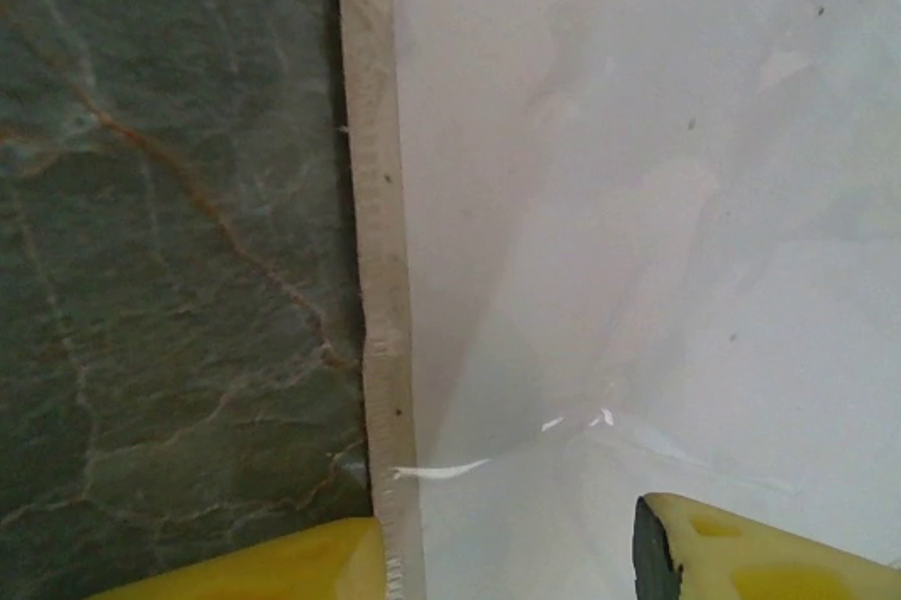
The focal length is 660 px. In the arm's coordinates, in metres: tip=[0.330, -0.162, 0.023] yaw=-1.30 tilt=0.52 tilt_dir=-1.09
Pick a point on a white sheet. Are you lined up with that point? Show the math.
White sheet: at (721, 123)
Spot straight below the gripper: (477, 493)
Offset right in the image ≈ 0.043 m
Offset up in the image ≈ 0.053 m
Image right, in the arm's axes = (cos(yaw), sin(yaw)) = (cos(-1.30), sin(-1.30)) = (0.267, -0.964)
Image up, in the arm's axes = (-sin(yaw), cos(yaw)) = (0.964, 0.267)
Move = offset right × image right + offset up × image up = 0.043 × (0.267, -0.964) + 0.053 × (0.964, 0.267) = (0.063, -0.027) m
New position = tip + move = (0.330, -0.162) + (0.063, -0.027) = (0.393, -0.189) m
Distance to move = √(0.063² + (-0.027)²) = 0.069 m
Lined up (within 0.02 m)? 0.069 ≥ 0.02, so no
